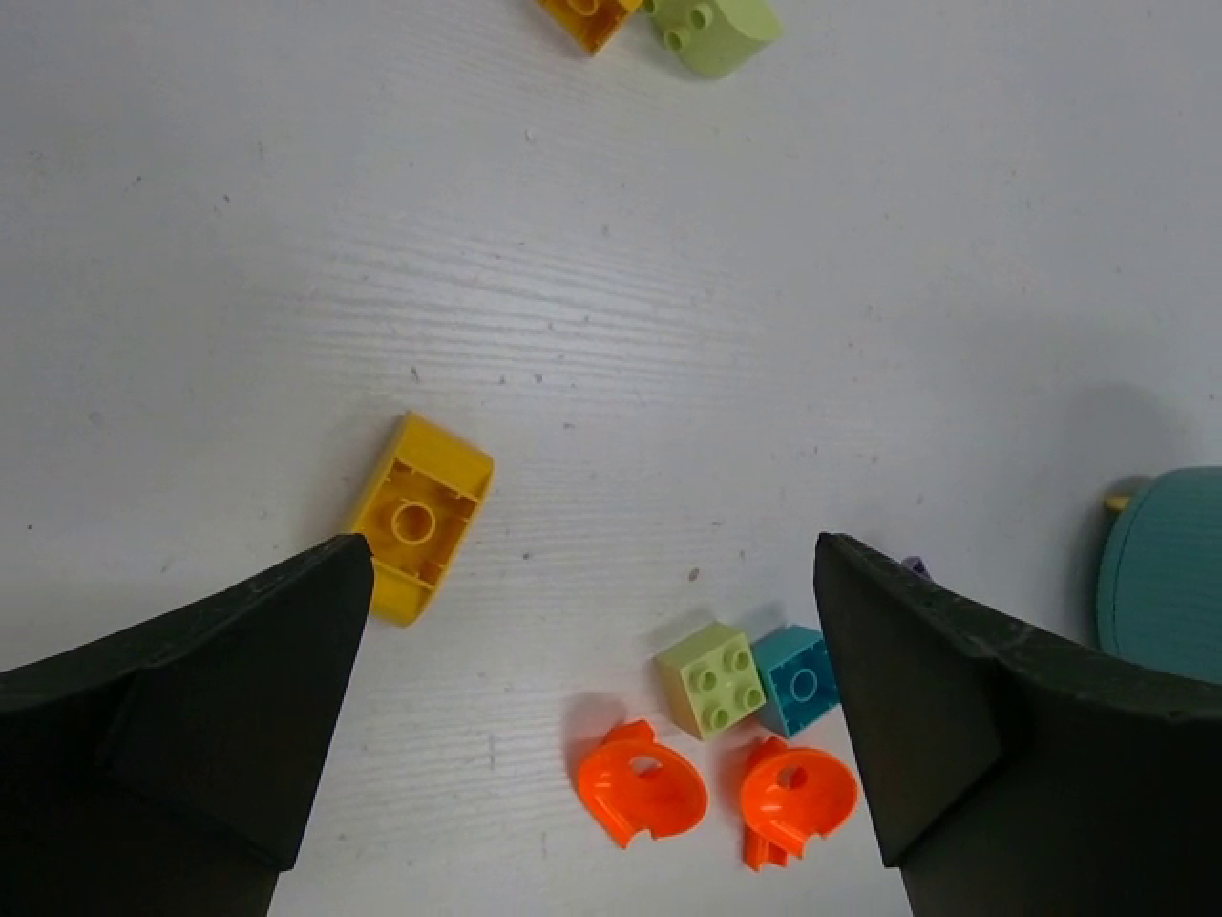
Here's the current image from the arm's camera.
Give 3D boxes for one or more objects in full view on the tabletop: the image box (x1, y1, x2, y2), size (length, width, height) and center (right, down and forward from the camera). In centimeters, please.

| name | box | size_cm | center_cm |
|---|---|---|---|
| orange plastic toy piece | [577, 720, 708, 848] | [4.5, 3.5, 2.6] | [0.9, 11.9, 26.9] |
| light green toy block | [655, 623, 766, 739] | [3.5, 3.4, 2.2] | [3.6, 8.4, 28.4] |

